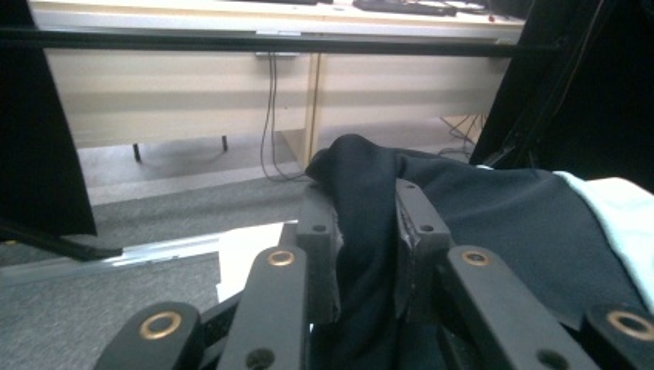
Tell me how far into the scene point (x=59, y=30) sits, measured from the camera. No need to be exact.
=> I'd estimate 28 in.
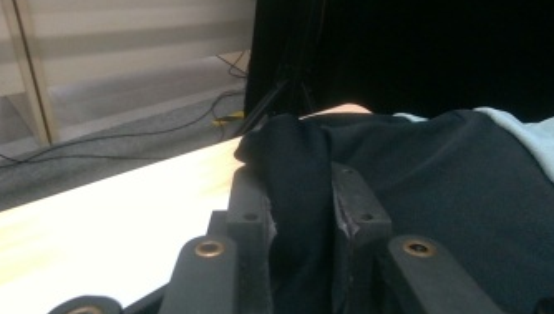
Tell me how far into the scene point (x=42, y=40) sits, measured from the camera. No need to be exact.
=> I'd estimate 45 in.
